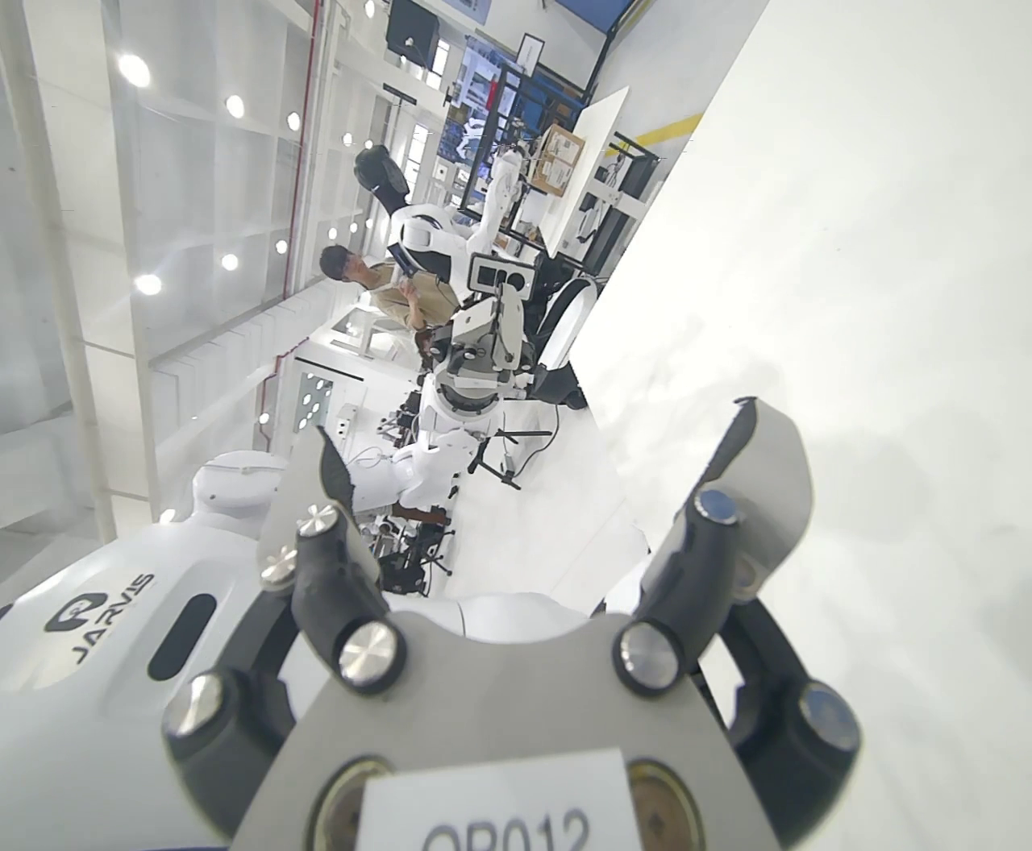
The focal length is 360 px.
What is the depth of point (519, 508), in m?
2.418
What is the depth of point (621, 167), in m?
2.194
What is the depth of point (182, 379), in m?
3.350
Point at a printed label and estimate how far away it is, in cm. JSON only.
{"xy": [501, 805], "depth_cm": 4.4}
